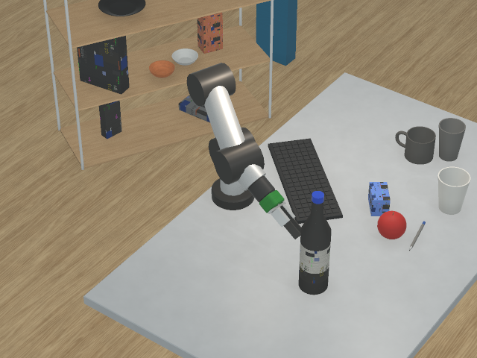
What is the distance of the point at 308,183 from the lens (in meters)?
3.415

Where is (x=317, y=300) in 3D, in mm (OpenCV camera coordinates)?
(200, 309, 3075)

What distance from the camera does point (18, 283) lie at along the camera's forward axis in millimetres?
4443

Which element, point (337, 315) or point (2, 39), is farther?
point (2, 39)

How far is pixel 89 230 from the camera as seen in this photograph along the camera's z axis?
4670 millimetres

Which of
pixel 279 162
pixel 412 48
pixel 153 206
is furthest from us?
pixel 412 48

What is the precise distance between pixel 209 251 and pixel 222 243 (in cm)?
4.8

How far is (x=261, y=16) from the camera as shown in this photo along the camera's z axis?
5488mm

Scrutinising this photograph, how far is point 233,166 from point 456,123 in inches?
30.52

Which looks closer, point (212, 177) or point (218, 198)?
point (218, 198)

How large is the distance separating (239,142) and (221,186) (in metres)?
0.242

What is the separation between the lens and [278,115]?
5261mm

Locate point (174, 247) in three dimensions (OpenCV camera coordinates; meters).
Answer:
(-0.171, 0.184, 3.229)

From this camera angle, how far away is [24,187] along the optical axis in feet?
15.998

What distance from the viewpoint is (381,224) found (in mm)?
3224

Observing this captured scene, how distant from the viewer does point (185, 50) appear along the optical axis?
5.072 metres

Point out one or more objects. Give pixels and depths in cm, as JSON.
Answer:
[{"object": "keyboard", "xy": [302, 178], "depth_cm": 343.3}]

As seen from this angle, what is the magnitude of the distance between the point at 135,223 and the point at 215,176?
0.424m
